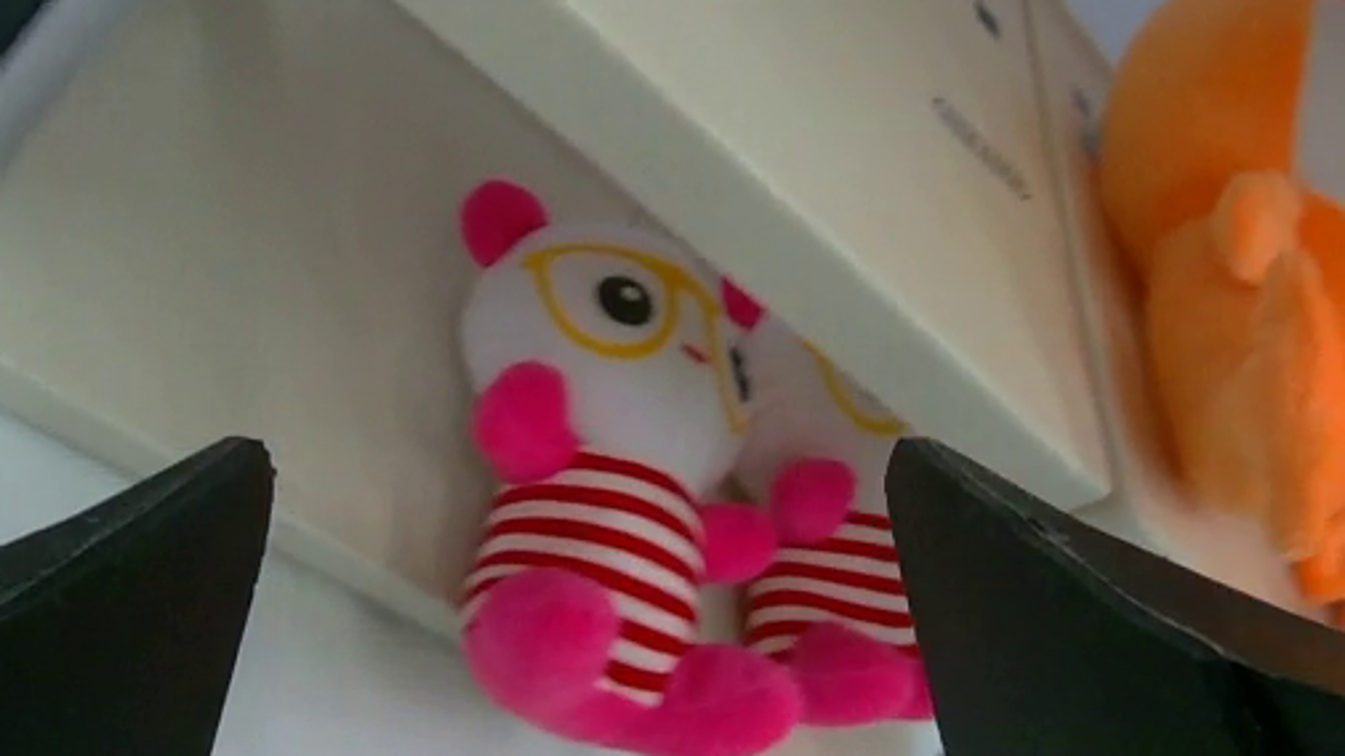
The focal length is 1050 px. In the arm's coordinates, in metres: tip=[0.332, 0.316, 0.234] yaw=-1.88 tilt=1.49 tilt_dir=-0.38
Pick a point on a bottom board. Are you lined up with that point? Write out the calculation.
Bottom board: pixel (217, 248)
Where the gripper would land, going straight down: (105, 714)
Gap right in the image ≈ -0.009 m, ignoring height (the point only appears right of the landing spot because of the viewpoint)
Gap up in the image ≈ 0.136 m
Image right, in the arm's axes = (cos(yaw), sin(yaw)) = (cos(-1.88), sin(-1.88)) = (-0.304, -0.953)
Image up, in the arm's axes = (-sin(yaw), cos(yaw)) = (0.953, -0.304)
Move = gap right · image right + gap up · image up = -0.009 · (-0.304, -0.953) + 0.136 · (0.953, -0.304) = (0.132, -0.033) m
Goal = tip + move = (0.332, 0.316) + (0.132, -0.033) = (0.464, 0.283) m
Distance to move = √(0.132² + (-0.033)²) = 0.136 m
Lined up (within 0.02 m)? 0.136 ≥ 0.02, so no
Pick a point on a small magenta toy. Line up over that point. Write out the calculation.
Small magenta toy: pixel (603, 339)
Where the gripper would land, going straight down: (105, 714)
Gap right in the image ≈ 0.103 m
Gap up in the image ≈ 0.117 m
Image right, in the arm's axes = (cos(yaw), sin(yaw)) = (cos(-1.88), sin(-1.88)) = (-0.304, -0.953)
Image up, in the arm's axes = (-sin(yaw), cos(yaw)) = (0.953, -0.304)
Move = gap right · image right + gap up · image up = 0.103 · (-0.304, -0.953) + 0.117 · (0.953, -0.304) = (0.080, -0.134) m
Goal = tip + move = (0.332, 0.316) + (0.080, -0.134) = (0.412, 0.182) m
Distance to move = √(0.080² + (-0.134)²) = 0.156 m
Lined up before moving (within 0.02 m)? 0.156 ≥ 0.02, so no
